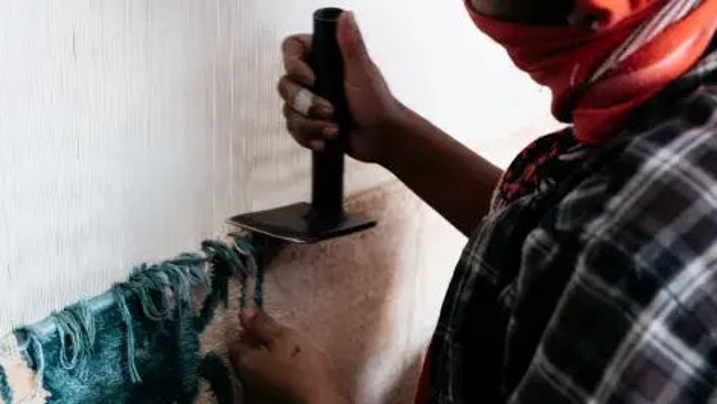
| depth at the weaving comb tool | 54 in |
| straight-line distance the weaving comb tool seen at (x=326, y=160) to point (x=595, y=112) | 11 in |
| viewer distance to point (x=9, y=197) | 47 in |
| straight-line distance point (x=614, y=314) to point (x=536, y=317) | 3 in |
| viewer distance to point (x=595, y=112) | 45 in |
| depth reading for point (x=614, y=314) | 43 in |
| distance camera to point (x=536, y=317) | 45 in |
